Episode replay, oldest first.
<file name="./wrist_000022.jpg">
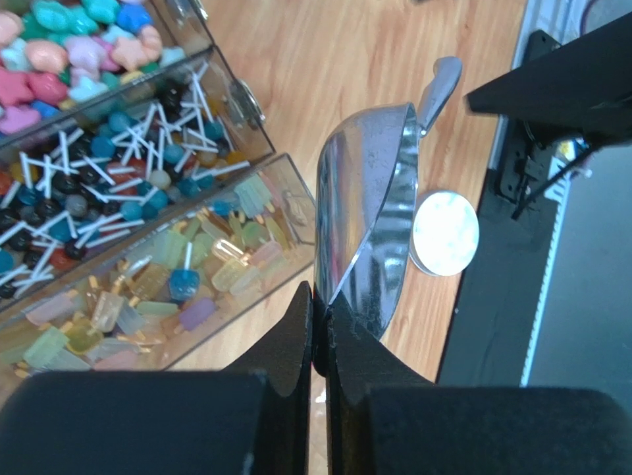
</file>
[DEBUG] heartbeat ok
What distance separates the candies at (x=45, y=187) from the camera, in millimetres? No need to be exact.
278 millimeters
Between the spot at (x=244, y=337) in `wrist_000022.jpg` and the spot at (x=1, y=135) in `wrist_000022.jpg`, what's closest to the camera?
the spot at (x=1, y=135) in `wrist_000022.jpg`
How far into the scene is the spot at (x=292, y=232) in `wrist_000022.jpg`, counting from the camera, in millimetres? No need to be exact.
364 millimeters
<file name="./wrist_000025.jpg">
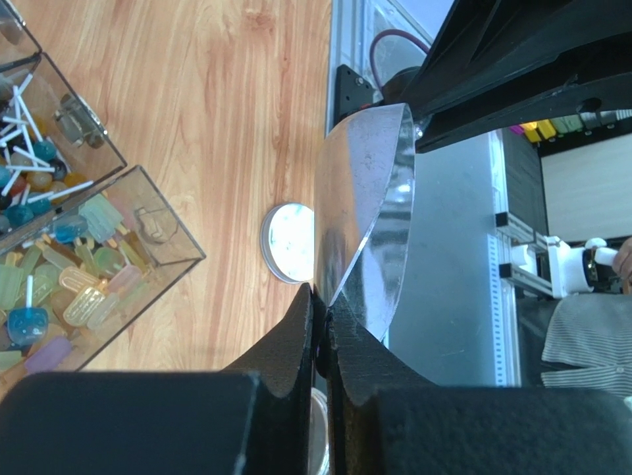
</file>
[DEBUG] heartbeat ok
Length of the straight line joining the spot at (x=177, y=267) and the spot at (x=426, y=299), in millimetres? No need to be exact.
406 millimeters
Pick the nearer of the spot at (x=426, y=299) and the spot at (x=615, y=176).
the spot at (x=426, y=299)
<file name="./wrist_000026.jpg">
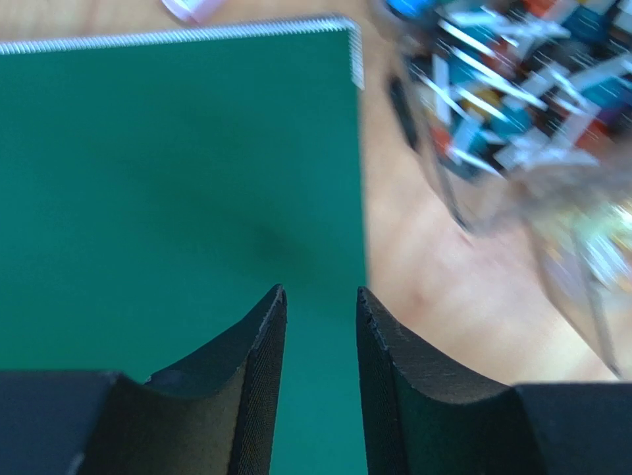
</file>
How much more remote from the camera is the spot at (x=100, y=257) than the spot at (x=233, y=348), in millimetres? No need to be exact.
136 millimeters
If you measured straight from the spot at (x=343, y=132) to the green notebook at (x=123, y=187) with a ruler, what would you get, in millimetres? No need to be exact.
113 millimeters
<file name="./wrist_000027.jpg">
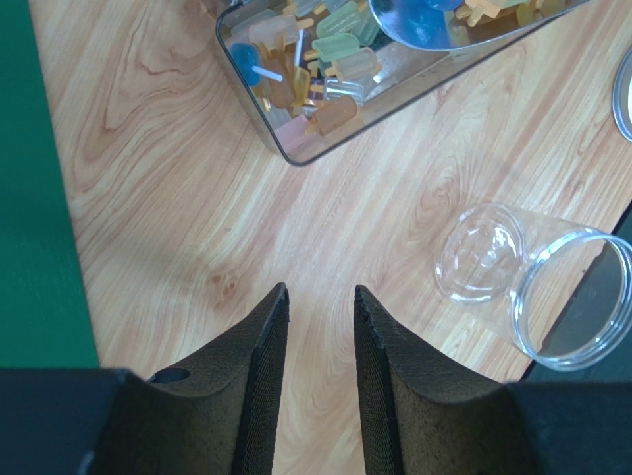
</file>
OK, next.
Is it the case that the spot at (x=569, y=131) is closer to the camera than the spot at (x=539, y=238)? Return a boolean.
false
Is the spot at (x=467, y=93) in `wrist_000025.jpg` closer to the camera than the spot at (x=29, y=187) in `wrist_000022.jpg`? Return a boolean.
true
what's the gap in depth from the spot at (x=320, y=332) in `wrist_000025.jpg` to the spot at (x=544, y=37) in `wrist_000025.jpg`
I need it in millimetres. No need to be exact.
62 millimeters
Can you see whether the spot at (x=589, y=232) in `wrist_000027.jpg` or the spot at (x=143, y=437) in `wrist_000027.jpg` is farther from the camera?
the spot at (x=589, y=232) in `wrist_000027.jpg`
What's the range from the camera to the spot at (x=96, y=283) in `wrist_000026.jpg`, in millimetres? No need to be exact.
230 millimeters
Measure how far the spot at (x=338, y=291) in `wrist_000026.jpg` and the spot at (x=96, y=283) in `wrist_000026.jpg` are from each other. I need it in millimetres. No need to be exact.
131 millimeters
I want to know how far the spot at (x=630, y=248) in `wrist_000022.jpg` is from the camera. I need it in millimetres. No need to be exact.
570 millimeters
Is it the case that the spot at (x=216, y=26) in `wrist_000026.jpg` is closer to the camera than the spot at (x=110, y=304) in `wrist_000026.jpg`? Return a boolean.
true
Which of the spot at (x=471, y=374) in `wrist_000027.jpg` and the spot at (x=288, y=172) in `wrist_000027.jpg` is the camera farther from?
the spot at (x=288, y=172) in `wrist_000027.jpg`
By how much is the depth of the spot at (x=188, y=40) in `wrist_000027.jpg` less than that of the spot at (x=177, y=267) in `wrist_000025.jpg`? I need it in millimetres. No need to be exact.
109 millimeters
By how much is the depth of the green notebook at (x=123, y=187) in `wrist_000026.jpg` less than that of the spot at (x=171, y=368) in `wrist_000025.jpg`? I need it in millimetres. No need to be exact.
135 millimeters
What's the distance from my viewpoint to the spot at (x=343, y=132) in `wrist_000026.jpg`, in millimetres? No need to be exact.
210 millimeters
